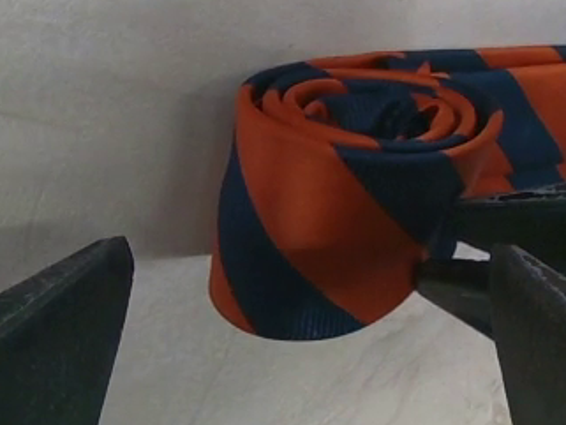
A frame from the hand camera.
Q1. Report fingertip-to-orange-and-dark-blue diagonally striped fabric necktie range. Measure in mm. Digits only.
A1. 25

